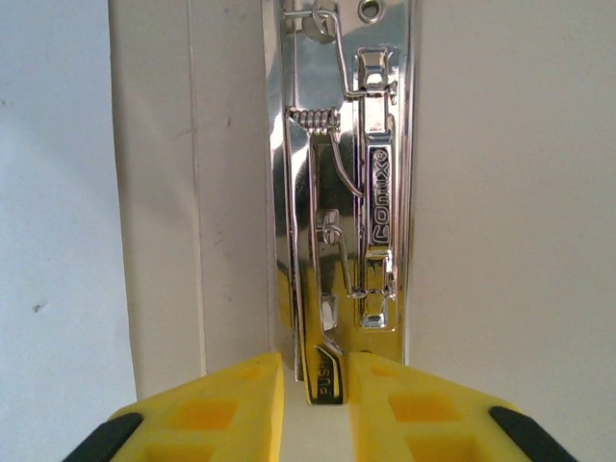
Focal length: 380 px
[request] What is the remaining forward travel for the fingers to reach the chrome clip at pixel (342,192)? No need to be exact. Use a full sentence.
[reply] Along where the gripper points, the separation between its tips and the chrome clip at pixel (342,192) is 2 centimetres.
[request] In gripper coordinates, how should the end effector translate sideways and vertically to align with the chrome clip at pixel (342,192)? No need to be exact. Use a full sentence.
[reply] Move the gripper 1 centimetre to the right and 4 centimetres up.
